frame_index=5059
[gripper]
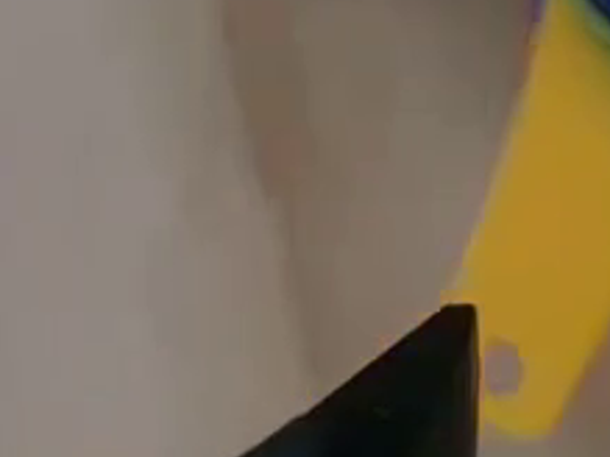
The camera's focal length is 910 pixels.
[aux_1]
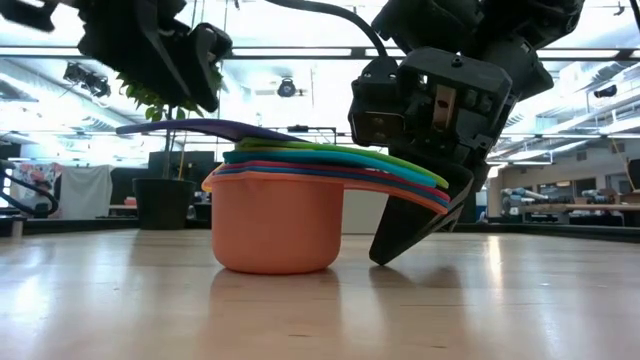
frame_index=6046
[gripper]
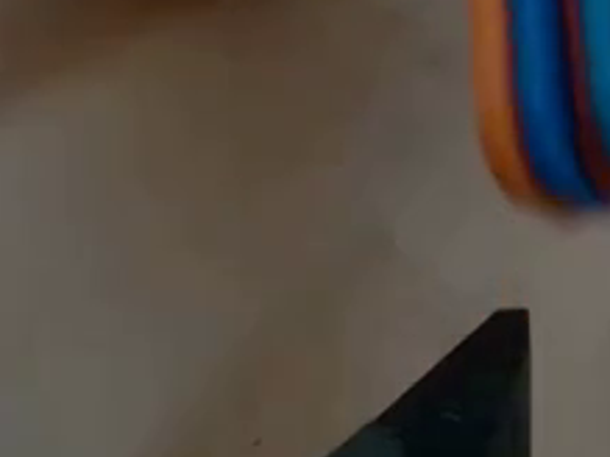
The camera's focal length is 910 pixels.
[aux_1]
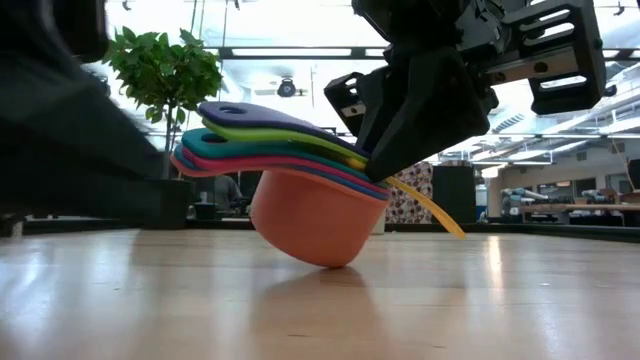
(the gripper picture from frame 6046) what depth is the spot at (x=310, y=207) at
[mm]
157 mm
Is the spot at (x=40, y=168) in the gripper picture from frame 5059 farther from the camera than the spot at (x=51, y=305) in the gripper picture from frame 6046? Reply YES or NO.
YES
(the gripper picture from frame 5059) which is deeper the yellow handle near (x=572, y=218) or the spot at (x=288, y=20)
The spot at (x=288, y=20)
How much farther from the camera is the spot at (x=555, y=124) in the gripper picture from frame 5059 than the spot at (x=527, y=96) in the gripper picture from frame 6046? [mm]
64 mm
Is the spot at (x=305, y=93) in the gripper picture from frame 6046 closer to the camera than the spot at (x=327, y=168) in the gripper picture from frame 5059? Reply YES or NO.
YES
